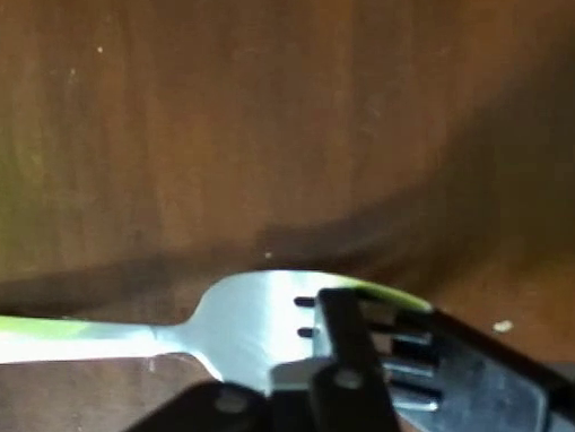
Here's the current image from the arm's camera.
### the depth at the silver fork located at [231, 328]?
Somewhere near 0.190m.

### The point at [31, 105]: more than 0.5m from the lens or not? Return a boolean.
false

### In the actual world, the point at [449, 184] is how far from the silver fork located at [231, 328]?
Estimated: 0.059m.

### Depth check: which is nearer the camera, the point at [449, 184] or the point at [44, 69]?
The point at [449, 184], it seems.

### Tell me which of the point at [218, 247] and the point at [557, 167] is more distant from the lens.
The more distant is the point at [218, 247].

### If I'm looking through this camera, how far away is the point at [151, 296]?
Approximately 0.205m.

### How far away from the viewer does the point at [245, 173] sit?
It's roughly 0.189m from the lens.

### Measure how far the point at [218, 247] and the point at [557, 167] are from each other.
Around 0.077m.

